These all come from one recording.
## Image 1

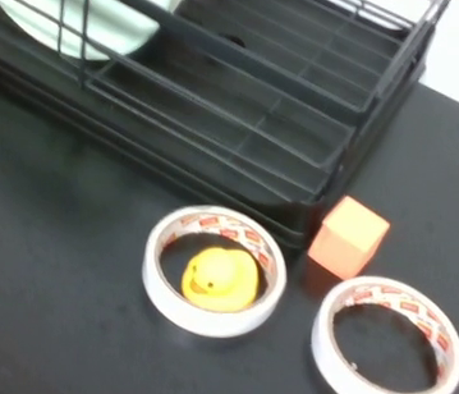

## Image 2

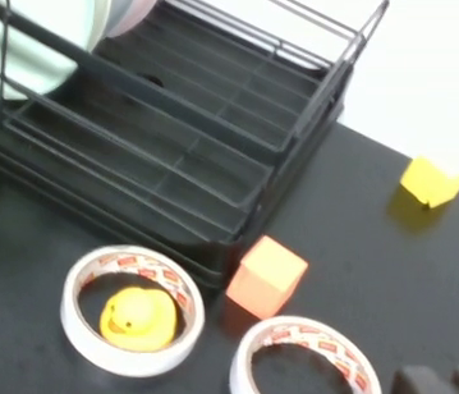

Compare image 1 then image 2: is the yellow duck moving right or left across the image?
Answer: Left.
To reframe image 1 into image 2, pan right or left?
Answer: Right.
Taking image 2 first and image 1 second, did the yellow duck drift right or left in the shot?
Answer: Right.
